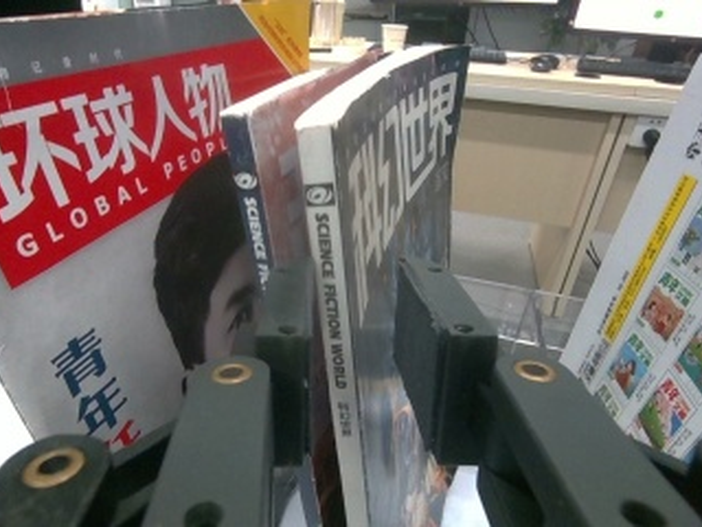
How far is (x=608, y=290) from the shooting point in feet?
0.889

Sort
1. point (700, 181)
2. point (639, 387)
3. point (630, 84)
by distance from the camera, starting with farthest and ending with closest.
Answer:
1. point (630, 84)
2. point (639, 387)
3. point (700, 181)

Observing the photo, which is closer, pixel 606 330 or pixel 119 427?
pixel 119 427

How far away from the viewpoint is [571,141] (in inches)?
53.08

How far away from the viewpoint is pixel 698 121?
22.1cm

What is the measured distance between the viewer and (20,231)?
122 mm

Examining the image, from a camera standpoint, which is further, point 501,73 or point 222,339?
point 501,73

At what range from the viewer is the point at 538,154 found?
137.8cm

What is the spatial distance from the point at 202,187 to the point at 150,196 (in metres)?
0.031

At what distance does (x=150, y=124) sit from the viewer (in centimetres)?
16.5

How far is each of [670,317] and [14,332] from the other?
0.258m

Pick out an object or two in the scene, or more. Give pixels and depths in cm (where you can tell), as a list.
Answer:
- upright magazine [376, 220]
- red-titled Global People magazine [69, 198]: 13.6 cm
- Science Fiction World magazine [376, 286]

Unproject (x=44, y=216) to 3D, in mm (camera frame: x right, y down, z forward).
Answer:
(-87, -13, 128)

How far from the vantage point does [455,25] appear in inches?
66.21

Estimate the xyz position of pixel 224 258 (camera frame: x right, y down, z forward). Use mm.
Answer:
(-59, -2, 217)

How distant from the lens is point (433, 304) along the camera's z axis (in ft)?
0.278

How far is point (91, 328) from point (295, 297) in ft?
0.315

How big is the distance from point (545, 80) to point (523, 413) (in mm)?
1411
